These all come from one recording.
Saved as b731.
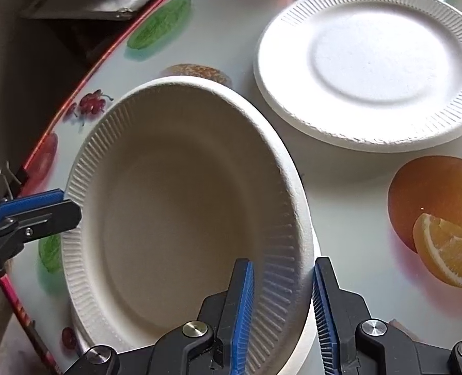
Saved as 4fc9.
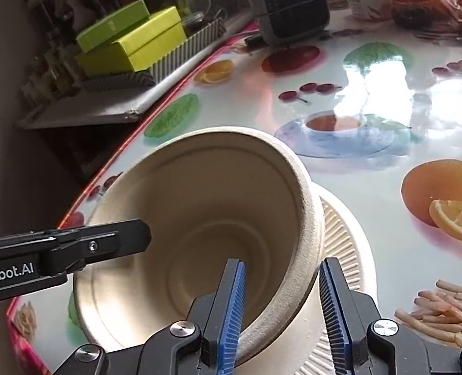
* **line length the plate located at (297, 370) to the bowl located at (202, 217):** 4in.
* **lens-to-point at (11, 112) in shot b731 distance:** 35in.
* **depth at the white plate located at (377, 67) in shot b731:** 8in.
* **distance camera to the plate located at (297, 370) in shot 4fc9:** 5in.
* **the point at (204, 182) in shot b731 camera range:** 6in.
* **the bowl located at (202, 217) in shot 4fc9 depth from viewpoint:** 7in.
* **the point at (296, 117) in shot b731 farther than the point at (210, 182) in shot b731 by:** 1in.
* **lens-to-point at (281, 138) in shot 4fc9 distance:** 11in.
